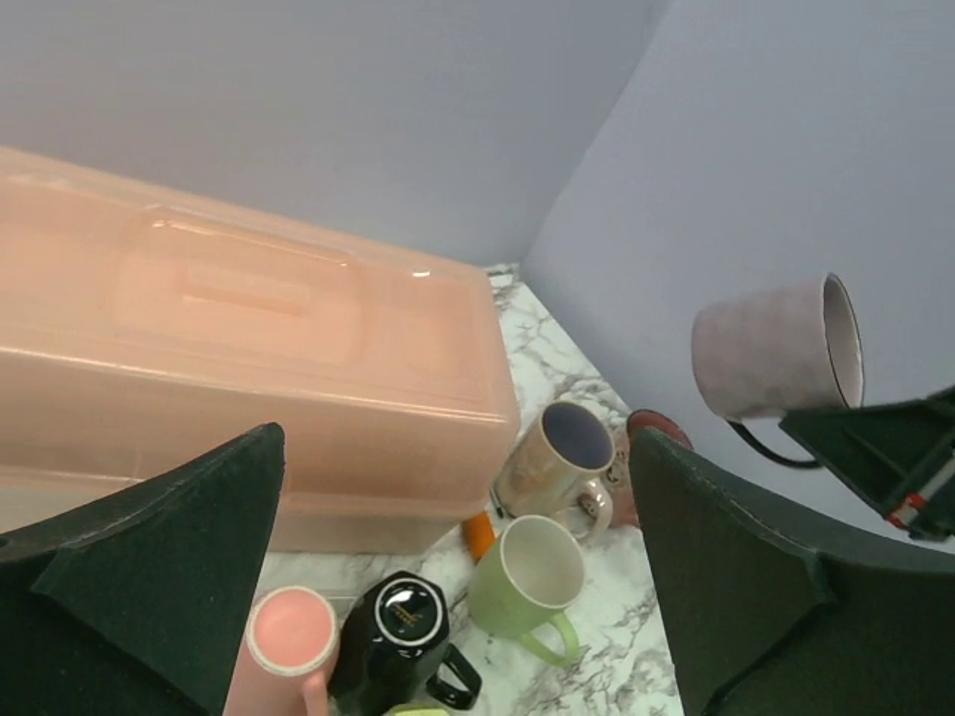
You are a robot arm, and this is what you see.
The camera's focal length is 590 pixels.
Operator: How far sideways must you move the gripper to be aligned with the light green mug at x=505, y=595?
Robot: From here, 1.0 inches right.
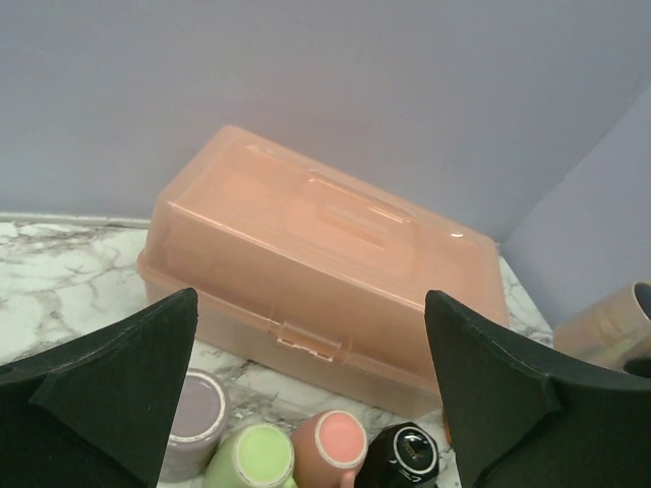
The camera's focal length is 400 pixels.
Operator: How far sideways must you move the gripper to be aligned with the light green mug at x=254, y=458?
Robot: From here, 2.4 inches left.
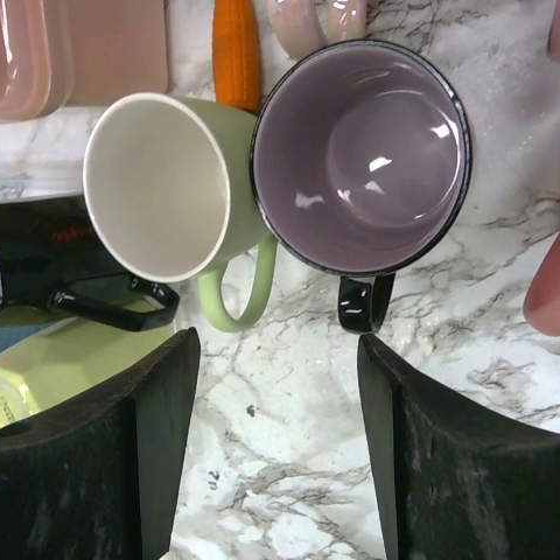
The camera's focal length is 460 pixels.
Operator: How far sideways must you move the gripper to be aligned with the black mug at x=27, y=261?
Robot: From here, 5.5 inches left.
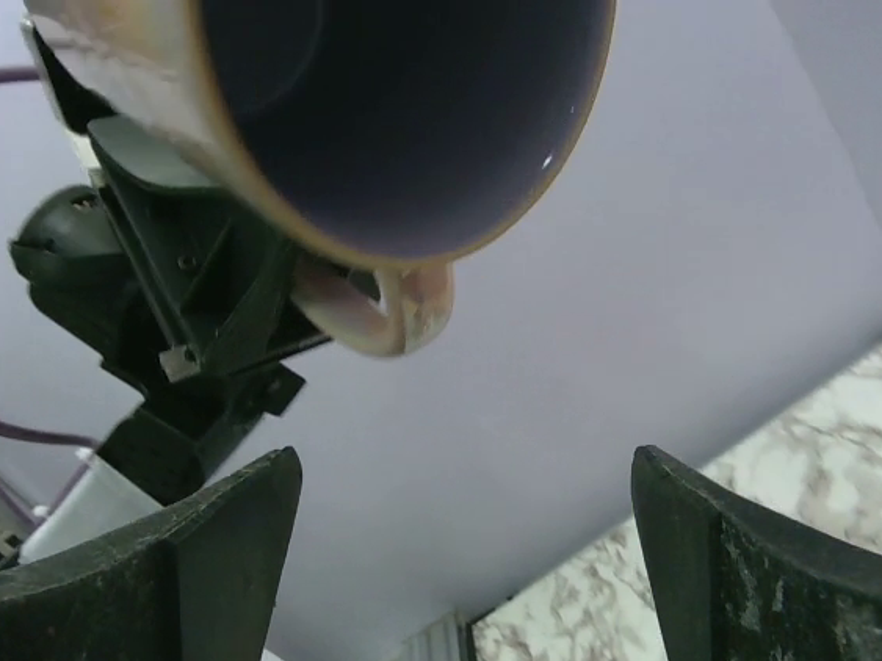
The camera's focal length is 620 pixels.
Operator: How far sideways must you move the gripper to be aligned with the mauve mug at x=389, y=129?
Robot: From here, 0.8 inches left.
